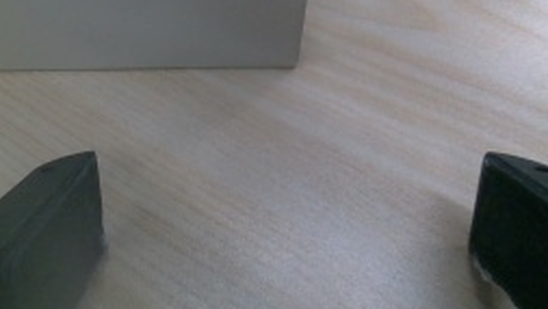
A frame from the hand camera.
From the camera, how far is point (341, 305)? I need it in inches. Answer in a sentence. It's roughly 4.0 inches from the lens.
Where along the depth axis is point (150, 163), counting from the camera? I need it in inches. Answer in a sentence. I'd estimate 4.5 inches.
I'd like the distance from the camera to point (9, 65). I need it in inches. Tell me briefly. About 4.9 inches from the camera.
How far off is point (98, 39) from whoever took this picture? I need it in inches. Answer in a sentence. I'd estimate 4.7 inches.
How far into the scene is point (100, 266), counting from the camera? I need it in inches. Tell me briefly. About 4.0 inches from the camera.
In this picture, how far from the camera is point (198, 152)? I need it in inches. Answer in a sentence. I'd estimate 4.6 inches.
